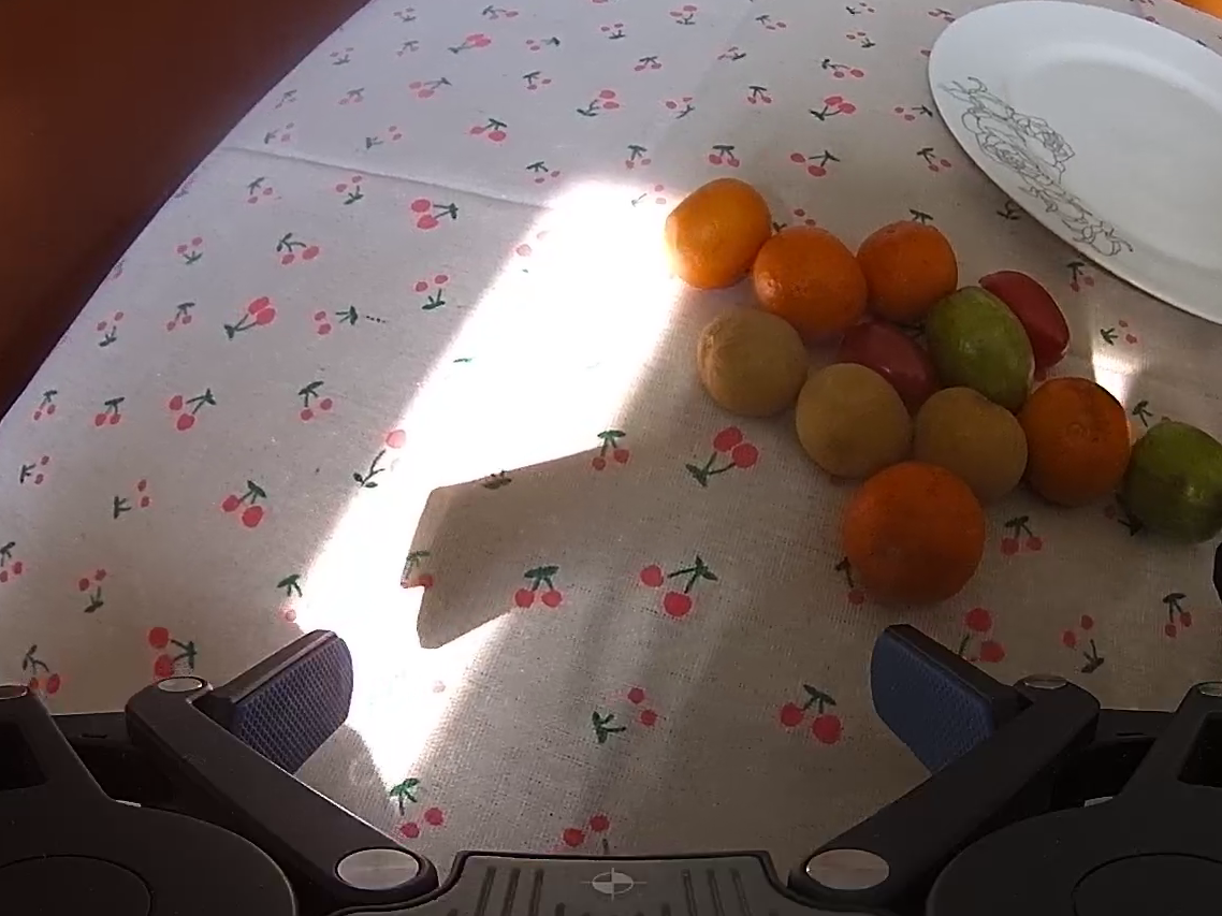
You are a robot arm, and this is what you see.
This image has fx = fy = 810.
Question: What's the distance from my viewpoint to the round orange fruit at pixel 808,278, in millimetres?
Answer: 197 mm.

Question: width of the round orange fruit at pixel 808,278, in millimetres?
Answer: 31 mm.

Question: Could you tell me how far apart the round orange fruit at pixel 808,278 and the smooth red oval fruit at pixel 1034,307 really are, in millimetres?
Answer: 67 mm.

